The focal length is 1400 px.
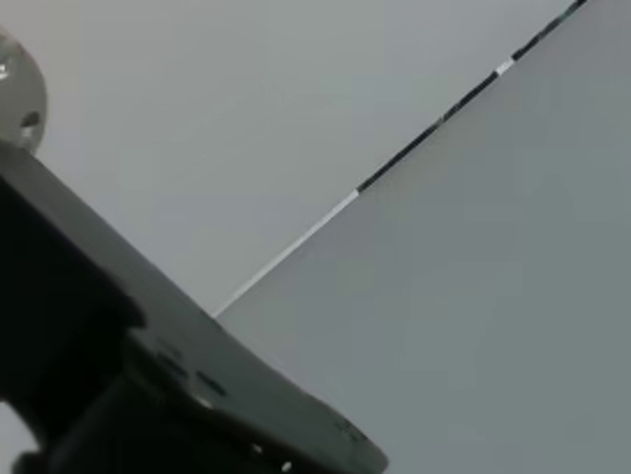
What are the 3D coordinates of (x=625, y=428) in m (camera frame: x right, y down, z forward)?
(0.149, 0.092, 0.659)

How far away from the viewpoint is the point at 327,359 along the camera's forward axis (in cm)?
77.4

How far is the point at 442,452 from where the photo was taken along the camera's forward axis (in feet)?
2.275

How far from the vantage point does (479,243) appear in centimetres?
79.4

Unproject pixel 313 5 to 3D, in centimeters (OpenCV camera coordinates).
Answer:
(-0.1, -13.2, 82.1)

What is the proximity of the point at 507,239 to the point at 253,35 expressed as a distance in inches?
7.22

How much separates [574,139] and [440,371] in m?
0.177

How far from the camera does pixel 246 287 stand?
855 mm

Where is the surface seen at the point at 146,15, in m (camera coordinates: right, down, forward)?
(-0.088, -0.117, 0.770)

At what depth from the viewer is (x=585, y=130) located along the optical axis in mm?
821

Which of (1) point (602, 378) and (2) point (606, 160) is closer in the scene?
(1) point (602, 378)

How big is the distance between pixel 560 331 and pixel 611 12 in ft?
0.850

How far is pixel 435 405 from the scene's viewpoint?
71.8cm

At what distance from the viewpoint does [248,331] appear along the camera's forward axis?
0.804 metres

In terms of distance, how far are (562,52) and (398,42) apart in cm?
10.6

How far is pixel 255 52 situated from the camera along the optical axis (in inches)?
31.94

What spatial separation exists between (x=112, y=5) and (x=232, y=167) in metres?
0.120

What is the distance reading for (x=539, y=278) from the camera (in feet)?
2.470

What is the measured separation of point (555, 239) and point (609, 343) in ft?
0.293
